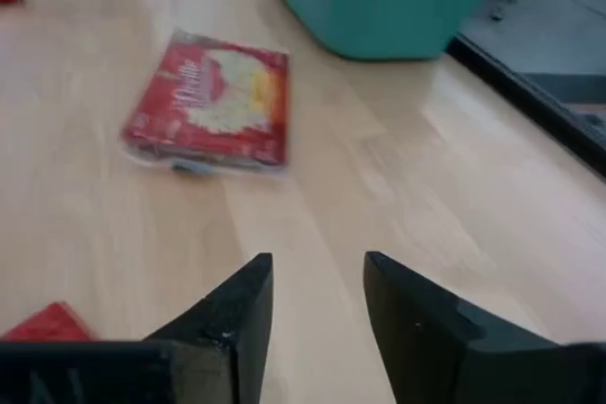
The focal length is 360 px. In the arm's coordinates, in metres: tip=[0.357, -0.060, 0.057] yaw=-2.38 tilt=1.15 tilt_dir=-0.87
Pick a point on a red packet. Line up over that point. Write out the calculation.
Red packet: at (209, 117)
Where the gripper would land: (287, 357)
Gap right in the picture ≈ -0.055 m
Gap up in the picture ≈ 0.154 m
Picture right, in the arm's axes = (cos(yaw), sin(yaw)) = (cos(-2.38), sin(-2.38)) = (-0.724, -0.690)
Picture up, in the arm's axes = (-sin(yaw), cos(yaw)) = (0.690, -0.724)
Move = gap right × picture right + gap up × picture up = -0.055 × (-0.724, -0.690) + 0.154 × (0.690, -0.724) = (0.146, -0.074) m
Goal = tip + move = (0.357, -0.060) + (0.146, -0.074) = (0.503, -0.134) m
Length of the move = √(0.146² + (-0.074)²) = 0.164 m
Lined up before the move (within 0.02 m)? 0.164 ≥ 0.02, so no
